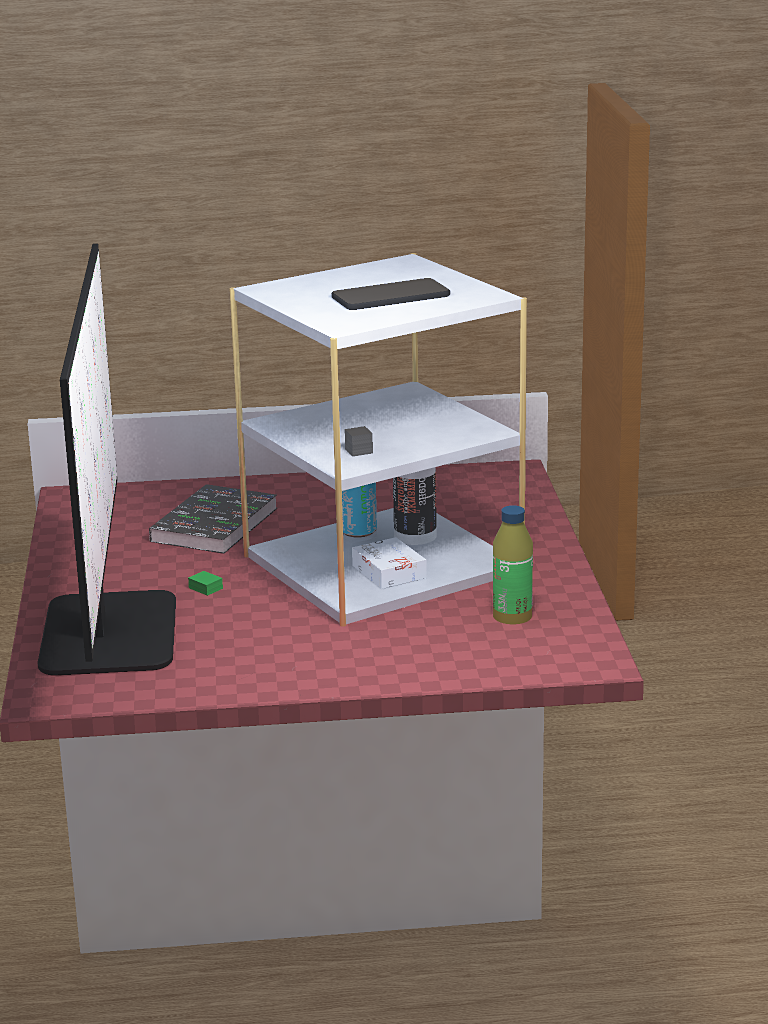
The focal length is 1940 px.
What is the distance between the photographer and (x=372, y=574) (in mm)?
2623

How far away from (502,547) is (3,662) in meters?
2.136

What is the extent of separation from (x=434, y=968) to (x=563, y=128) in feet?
7.399

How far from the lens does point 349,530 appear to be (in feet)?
9.060

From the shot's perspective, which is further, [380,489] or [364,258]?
[364,258]

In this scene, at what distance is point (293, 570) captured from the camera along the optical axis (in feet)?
8.755

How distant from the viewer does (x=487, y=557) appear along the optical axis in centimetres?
269.4

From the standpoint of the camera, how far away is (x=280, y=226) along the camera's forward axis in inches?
183.72

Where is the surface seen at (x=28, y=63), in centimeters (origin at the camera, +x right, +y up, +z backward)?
(-80.7, 101.8, -440.0)

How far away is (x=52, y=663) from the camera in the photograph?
2.439 metres

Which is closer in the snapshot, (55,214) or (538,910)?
(538,910)

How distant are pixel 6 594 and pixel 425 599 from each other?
229.7cm

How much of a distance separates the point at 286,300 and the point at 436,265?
251 mm

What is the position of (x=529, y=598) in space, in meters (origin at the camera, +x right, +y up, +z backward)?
(0.190, -0.113, -2.532)

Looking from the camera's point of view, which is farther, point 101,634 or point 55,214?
point 55,214

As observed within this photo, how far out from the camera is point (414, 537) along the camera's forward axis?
2.734 m

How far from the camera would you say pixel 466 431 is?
2.615 metres
